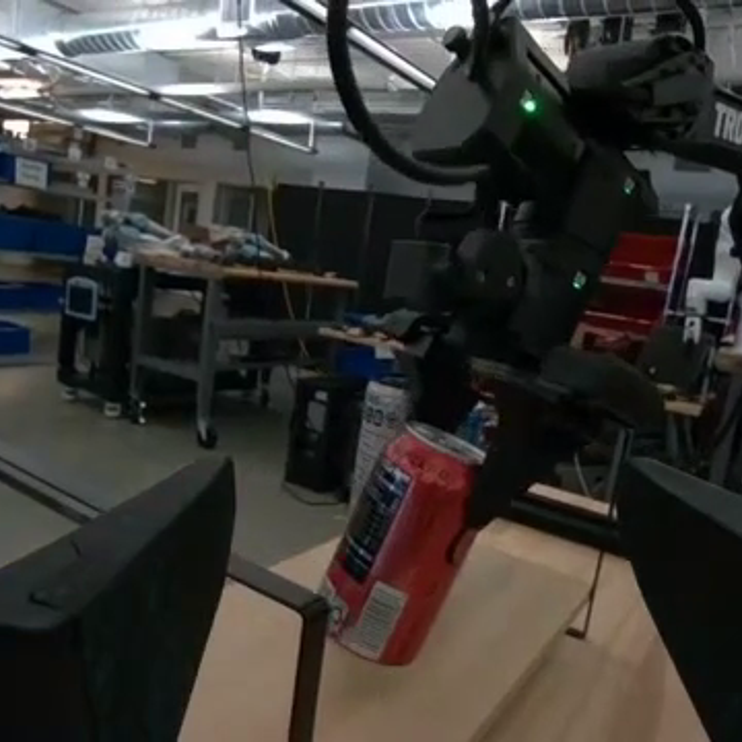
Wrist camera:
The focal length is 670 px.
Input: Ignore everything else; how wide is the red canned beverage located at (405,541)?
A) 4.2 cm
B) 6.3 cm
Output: B)
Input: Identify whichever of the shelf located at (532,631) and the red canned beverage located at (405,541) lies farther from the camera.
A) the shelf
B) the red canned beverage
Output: A)
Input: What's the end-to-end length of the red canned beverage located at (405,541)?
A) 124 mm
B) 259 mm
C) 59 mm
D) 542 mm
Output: A)
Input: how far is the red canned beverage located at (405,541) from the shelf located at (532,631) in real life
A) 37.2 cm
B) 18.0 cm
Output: B)
